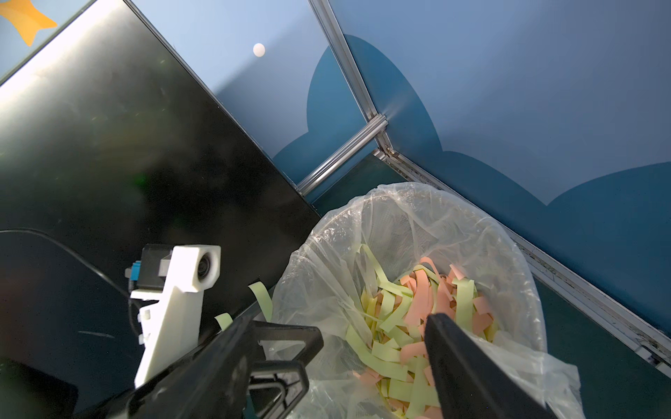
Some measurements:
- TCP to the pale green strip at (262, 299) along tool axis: 0.210 m.
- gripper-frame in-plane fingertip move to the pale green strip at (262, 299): 0.120 m left; 0.219 m down.
